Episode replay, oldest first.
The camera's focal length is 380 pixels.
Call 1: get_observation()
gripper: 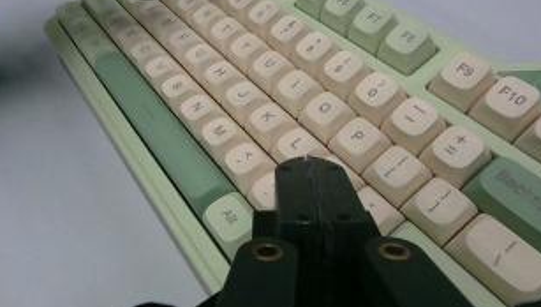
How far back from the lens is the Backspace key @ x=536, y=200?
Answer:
roughly 4.5in
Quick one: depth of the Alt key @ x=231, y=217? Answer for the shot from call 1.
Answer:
roughly 5.5in
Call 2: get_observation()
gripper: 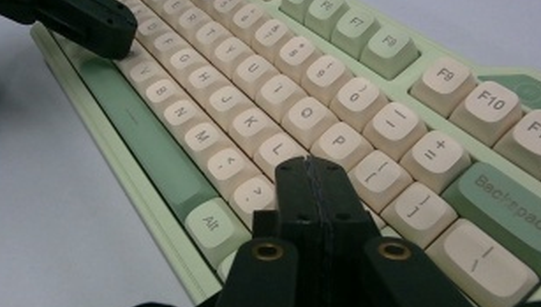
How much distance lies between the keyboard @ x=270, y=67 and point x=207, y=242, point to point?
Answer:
roughly 3.3in
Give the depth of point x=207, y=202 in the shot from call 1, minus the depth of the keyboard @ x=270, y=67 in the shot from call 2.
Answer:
-1.1in
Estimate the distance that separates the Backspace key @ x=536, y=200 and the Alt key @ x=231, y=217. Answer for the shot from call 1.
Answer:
roughly 3.9in
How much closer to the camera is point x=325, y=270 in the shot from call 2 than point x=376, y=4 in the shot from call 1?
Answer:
3.8in
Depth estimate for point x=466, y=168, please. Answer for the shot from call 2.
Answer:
roughly 5.1in
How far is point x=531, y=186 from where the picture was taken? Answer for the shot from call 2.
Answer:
roughly 4.9in
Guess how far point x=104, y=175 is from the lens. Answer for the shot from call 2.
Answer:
roughly 7.8in
